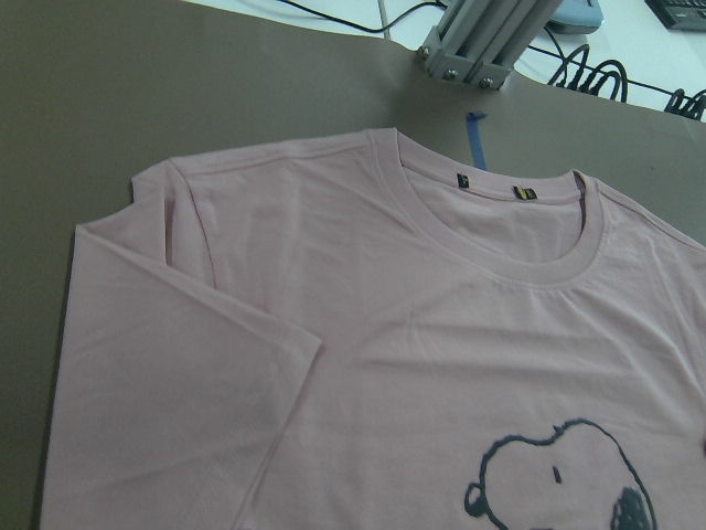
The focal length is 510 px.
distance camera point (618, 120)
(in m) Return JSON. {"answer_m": 0.470}
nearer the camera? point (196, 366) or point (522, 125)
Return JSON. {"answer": "point (196, 366)"}
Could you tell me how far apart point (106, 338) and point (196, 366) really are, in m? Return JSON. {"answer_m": 0.042}
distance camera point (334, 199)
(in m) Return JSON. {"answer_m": 0.317}
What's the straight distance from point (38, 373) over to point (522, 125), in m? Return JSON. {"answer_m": 0.372}
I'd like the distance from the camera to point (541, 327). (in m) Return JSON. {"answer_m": 0.325}
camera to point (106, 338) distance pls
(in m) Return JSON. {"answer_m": 0.234}
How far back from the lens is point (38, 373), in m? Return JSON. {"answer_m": 0.220}
